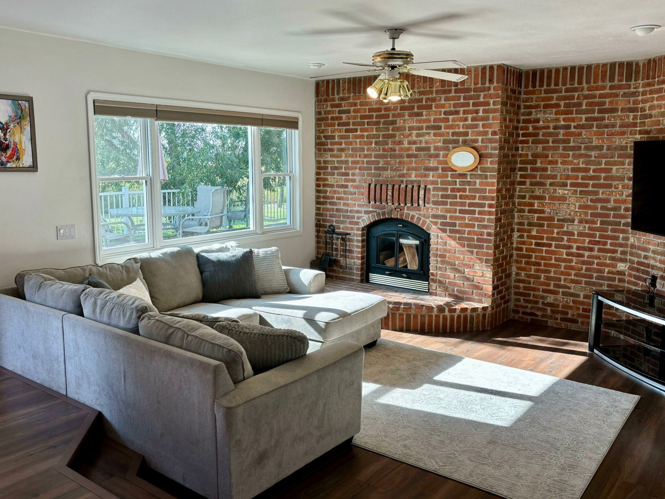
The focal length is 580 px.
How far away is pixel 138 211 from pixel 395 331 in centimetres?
262

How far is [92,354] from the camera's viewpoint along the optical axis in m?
3.13

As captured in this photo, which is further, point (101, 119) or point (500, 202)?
point (500, 202)

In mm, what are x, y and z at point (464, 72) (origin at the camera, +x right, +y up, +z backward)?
(1282, 1713, -5670)

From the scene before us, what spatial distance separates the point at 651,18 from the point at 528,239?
271 cm

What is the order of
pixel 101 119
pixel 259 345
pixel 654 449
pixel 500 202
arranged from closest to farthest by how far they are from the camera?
pixel 259 345 → pixel 654 449 → pixel 101 119 → pixel 500 202

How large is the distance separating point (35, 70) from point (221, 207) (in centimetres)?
217

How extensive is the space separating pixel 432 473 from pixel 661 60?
4046 millimetres

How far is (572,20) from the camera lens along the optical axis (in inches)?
145

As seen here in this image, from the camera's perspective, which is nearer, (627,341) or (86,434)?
(86,434)

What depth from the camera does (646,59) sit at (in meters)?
5.12

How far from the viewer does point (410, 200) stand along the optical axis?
613 centimetres

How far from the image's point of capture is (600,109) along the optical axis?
5.42 meters

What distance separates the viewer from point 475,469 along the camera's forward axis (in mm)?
3082

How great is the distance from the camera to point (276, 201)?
6523 millimetres

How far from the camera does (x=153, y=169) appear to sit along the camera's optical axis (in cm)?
511

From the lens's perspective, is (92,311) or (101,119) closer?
(92,311)

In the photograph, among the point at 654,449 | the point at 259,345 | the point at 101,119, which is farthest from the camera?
the point at 101,119

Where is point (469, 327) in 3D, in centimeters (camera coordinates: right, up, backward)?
(134, -76, -570)

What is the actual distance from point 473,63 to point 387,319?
8.32ft

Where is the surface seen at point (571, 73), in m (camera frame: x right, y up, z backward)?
(2.24, 1.65, -5.49)

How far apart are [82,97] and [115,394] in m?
2.57

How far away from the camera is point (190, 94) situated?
5315 mm
